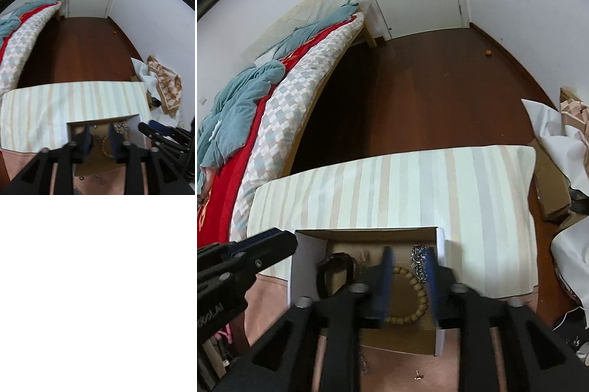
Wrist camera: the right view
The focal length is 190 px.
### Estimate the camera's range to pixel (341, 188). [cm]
29.7 centimeters.

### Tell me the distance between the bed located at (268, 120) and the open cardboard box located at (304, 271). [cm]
54.7 centimeters.

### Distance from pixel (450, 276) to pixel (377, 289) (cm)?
3.9 centimeters.

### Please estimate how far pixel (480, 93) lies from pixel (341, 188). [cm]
96.9 centimeters.

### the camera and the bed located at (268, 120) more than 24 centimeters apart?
Yes.

